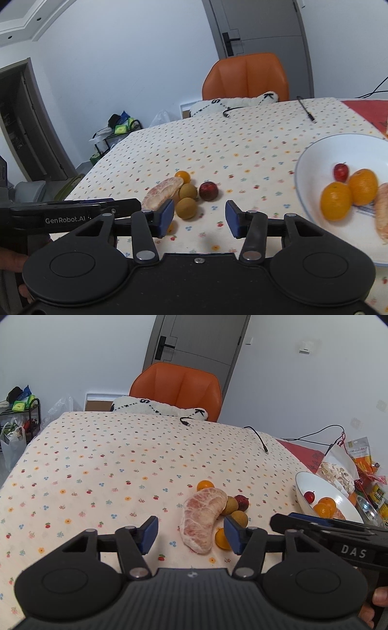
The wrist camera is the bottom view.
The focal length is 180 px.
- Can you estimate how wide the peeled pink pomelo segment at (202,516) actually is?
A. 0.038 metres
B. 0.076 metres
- A
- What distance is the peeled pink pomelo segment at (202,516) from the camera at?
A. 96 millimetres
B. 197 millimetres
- B
